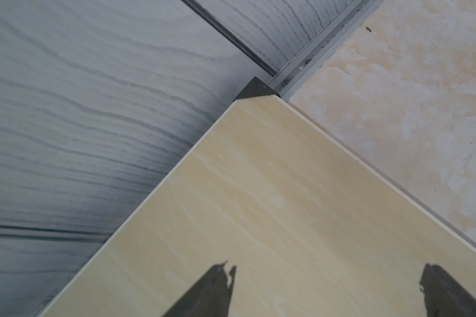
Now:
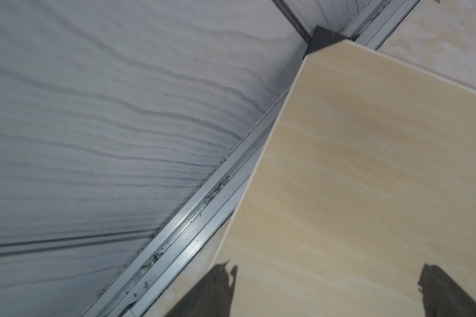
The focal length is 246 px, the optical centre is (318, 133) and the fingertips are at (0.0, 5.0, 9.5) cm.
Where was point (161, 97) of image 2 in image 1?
[105, 99]
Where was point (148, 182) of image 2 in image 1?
[97, 180]
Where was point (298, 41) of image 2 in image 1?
[247, 61]
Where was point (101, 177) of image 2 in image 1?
[47, 167]
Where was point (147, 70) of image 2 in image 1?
[91, 73]
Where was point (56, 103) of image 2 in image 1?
[4, 93]
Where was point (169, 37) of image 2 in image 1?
[110, 48]
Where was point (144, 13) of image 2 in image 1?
[85, 26]
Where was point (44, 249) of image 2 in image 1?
out of view
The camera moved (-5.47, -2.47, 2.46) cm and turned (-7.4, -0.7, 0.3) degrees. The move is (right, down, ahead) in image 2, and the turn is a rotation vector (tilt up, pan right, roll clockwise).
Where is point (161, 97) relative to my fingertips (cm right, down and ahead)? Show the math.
Match in image 1: (105, 99)
Lens distortion: small
Without the rotation = (105, 99) rotated by (7.4, 0.7, -0.3) degrees = (104, 68)
Shift in x = 104 − 161 = -57 px
Pixels from centre = 104 − 318 = -214 px
Depth = (focal length × move right − pixels from centre × move ahead) / shift = (246 × (-5.47) − (-214) × 2.46) / (-57) = (-1345.62 − (-526.44)) / (-57) = -819.18 / (-57) = 14.4 cm
Right of the camera = (x − centre x) × depth / focal length = (161 − 318) × 14.4 / 246 = -9.2 cm
Down from the camera = (y − centre y) × depth / focal length = (97 − 133) × 14.4 / 246 = -2.1 cm
From the fingertips = (right, down, depth) − fingertips = (-9.2, -2.1, 14.4) − (0.0, 5.0, 9.5) = (-9.2, -7.1, 4.9) cm
Is that point where the fingertips would close? no
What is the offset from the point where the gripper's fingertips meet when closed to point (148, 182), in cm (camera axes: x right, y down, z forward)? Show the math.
Match in image 1: (97, 180)
Lens distortion: small
Without the rotation = (97, 180) rotated by (7.4, 0.7, -0.3) degrees = (106, 148)
Shift in x = 106 − 148 = -42 px
Pixels from centre = 106 − 318 = -212 px
Depth = (focal length × move right − pixels from centre × move ahead) / shift = (246 × (-5.47) − (-212) × 2.46) / (-42) = (-1345.62 − (-521.52)) / (-42) = -824.1 / (-42) = 19.6 cm
Right of the camera ≈ -13.6 cm
Down from the camera ≈ 3.7 cm
From the fingertips = (right, down, depth) − fingertips = (-13.6, 3.7, 19.6) − (0.0, 5.0, 9.5) = (-13.6, -1.3, 10.1) cm
Is that point where the fingertips would close? no
